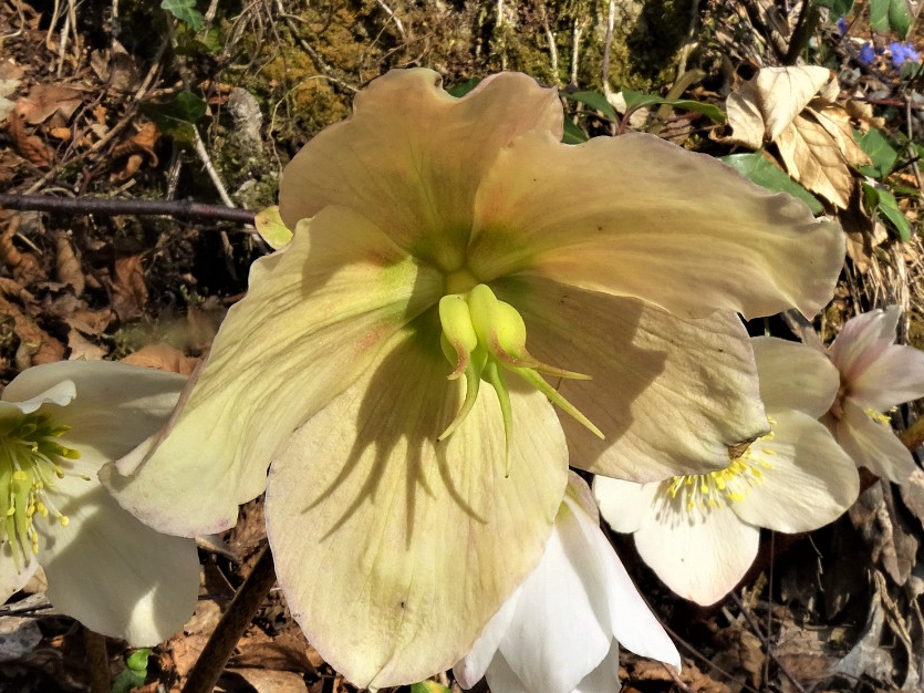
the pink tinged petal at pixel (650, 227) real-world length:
0.046 metres
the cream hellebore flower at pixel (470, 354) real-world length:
0.089 metres
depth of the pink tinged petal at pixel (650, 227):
0.138 metres
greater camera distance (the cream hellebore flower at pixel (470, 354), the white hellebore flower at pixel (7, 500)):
The white hellebore flower
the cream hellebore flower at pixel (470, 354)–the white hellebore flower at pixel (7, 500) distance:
0.082 metres
